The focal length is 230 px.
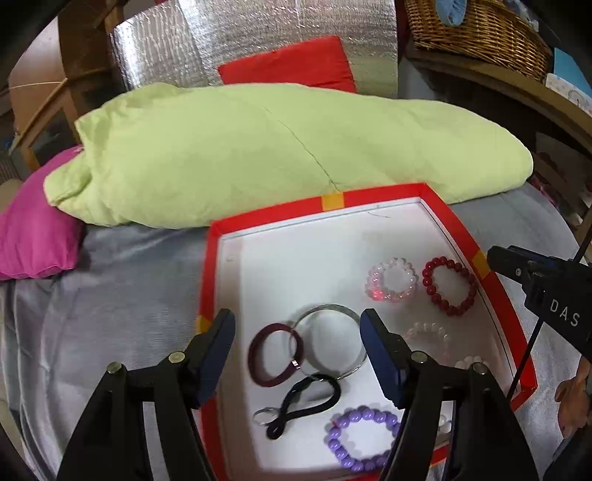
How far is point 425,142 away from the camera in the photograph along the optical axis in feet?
0.72

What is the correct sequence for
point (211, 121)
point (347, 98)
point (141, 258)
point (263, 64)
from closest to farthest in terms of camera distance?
1. point (211, 121)
2. point (347, 98)
3. point (141, 258)
4. point (263, 64)

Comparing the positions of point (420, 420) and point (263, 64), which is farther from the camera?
point (263, 64)

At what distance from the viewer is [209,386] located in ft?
0.24

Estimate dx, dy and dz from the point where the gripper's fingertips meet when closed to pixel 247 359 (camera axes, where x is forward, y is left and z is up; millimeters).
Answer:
(41, 40, -53)

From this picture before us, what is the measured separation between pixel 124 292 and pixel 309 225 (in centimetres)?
27.1

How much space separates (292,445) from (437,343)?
0.14 meters

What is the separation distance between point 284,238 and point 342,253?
6.7 centimetres

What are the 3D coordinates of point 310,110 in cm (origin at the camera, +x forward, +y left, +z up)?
(20.9, -1.6, 15.5)

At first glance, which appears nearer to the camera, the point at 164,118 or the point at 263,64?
the point at 164,118

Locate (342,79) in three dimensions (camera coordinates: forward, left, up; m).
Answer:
(0.541, -0.147, 0.543)

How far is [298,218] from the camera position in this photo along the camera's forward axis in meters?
0.26

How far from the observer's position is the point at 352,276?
0.21 metres

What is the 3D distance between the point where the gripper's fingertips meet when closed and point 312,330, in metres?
0.06

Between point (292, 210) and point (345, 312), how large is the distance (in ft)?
0.42

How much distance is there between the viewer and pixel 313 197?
0.24 meters

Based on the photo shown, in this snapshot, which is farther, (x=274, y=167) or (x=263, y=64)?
(x=263, y=64)

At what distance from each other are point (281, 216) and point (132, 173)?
18.8cm

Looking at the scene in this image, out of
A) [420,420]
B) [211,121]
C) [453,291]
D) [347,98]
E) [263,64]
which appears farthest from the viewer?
[263,64]

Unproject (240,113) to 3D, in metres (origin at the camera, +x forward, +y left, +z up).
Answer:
(0.202, 0.058, 0.149)

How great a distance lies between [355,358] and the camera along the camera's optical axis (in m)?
0.16

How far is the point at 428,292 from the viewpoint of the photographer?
18.1 centimetres

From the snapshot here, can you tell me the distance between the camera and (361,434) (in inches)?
4.79

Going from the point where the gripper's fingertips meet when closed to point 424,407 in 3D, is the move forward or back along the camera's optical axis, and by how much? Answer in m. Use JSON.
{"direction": "back", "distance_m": 0.084}

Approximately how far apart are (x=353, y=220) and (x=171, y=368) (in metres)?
0.23

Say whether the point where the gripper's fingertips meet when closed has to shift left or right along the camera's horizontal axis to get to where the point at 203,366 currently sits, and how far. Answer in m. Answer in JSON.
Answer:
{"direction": "left", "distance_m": 0.034}

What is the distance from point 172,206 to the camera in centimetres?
23.5
